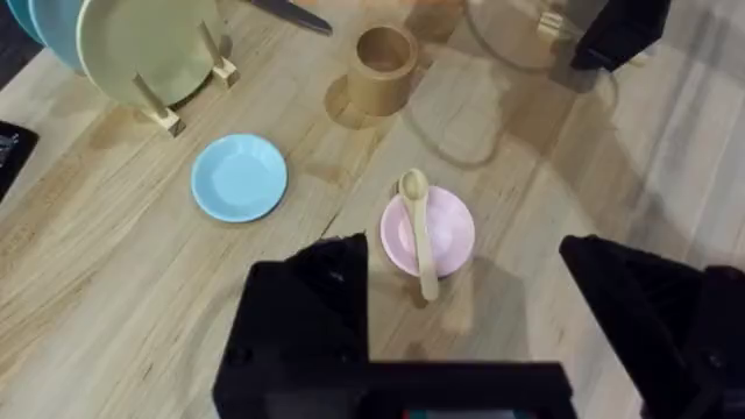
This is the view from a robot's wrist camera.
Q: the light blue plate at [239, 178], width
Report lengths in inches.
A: 3.1in
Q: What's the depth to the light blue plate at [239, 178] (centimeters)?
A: 36.3cm
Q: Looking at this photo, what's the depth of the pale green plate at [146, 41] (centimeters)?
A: 31.5cm
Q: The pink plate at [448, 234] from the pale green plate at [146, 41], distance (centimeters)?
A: 27.8cm
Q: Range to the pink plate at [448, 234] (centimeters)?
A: 35.7cm
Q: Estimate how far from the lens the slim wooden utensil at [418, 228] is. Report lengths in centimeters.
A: 34.7cm
